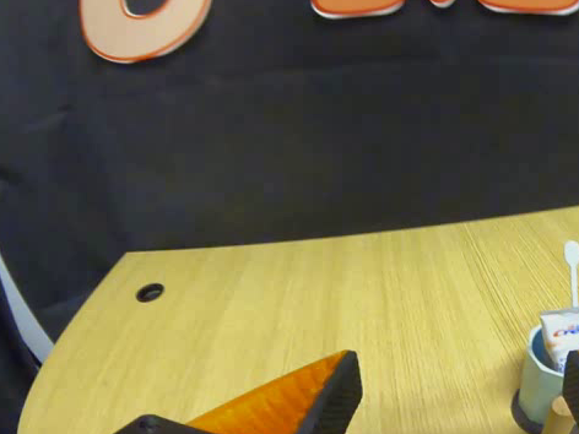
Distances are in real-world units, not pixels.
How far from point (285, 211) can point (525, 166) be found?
36.0 centimetres

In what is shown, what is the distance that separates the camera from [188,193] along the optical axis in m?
0.62

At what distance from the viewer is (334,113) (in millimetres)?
476

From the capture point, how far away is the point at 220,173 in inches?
22.65

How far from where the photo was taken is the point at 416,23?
0.38 m

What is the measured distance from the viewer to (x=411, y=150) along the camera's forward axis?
0.48 metres

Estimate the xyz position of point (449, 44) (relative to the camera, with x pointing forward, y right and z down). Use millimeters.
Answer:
(385, 172, -231)

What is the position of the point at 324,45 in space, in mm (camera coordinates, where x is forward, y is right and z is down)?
(426, 27, -228)

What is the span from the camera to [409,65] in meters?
0.41

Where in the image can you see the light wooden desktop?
(265, 329)

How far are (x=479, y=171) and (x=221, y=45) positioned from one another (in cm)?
40.0

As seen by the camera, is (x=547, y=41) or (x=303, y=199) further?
(x=303, y=199)

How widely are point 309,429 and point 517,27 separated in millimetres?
478

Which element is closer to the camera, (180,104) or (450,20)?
(450,20)

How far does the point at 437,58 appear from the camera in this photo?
15.70 inches

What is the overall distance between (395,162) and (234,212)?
0.884 ft

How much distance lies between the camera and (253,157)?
21.37 inches
